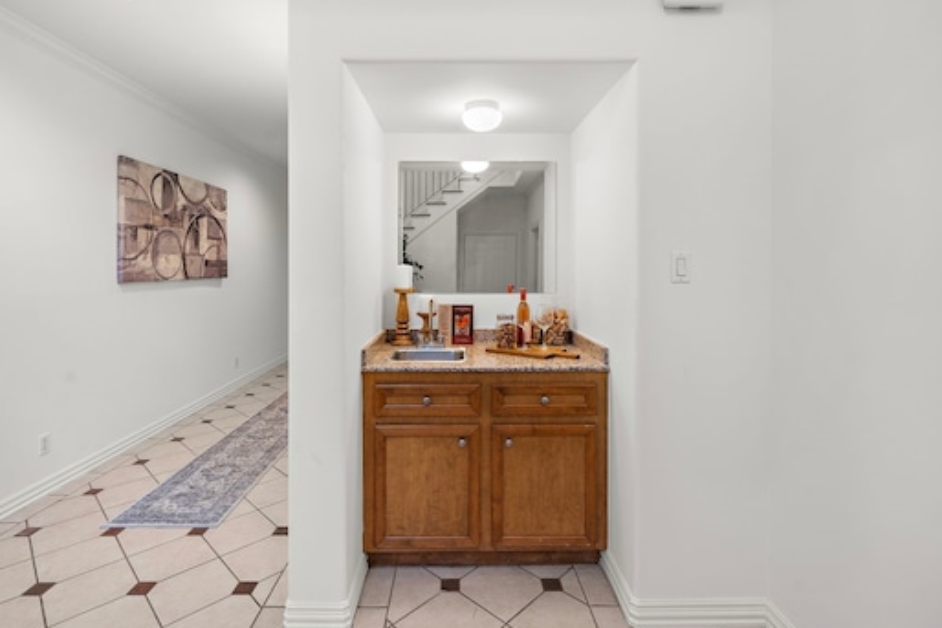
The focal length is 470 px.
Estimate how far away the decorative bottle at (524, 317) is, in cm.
253.7
